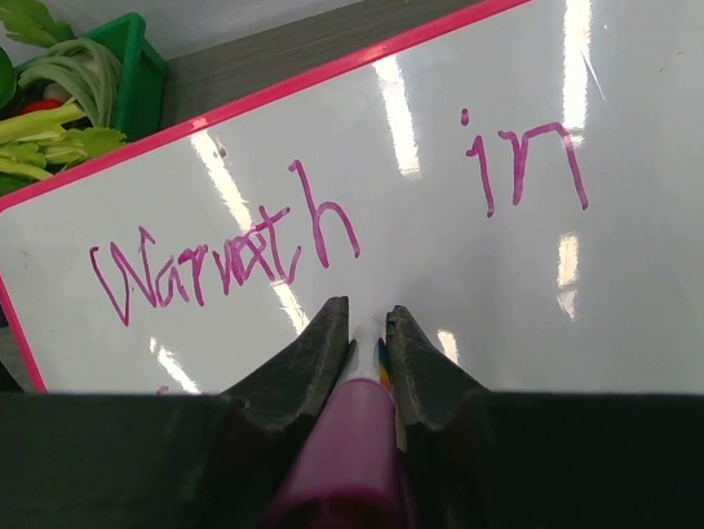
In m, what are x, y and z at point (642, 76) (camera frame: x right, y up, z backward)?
(0.099, 0.064, -0.166)

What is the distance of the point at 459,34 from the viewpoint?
17.8 cm

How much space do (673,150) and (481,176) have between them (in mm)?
66

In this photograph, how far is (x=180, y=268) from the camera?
0.756ft

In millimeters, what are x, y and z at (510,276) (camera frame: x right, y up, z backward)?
(61, -4, -191)

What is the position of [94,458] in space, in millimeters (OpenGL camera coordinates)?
(-16, -12, -32)

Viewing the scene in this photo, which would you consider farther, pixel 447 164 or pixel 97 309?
pixel 97 309

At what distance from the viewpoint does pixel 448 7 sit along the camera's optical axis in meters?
0.448

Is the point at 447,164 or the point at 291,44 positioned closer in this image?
the point at 447,164

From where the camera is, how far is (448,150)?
18.8 centimetres

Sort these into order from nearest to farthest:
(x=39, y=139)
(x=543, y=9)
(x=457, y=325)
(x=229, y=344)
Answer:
(x=543, y=9), (x=457, y=325), (x=229, y=344), (x=39, y=139)

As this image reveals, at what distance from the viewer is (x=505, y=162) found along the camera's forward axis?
184 mm

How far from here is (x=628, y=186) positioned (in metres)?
0.174

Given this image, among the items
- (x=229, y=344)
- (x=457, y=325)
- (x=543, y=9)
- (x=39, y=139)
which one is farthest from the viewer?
(x=39, y=139)

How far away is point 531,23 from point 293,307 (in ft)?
0.468

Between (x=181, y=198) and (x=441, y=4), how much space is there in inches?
13.69

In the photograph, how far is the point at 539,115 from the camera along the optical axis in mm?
177

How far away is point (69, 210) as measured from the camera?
24.0cm

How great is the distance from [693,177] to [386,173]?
0.355 feet

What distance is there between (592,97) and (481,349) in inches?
4.00

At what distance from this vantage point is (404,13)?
467 mm

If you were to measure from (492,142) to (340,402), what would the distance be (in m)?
0.134

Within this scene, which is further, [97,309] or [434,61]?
[97,309]
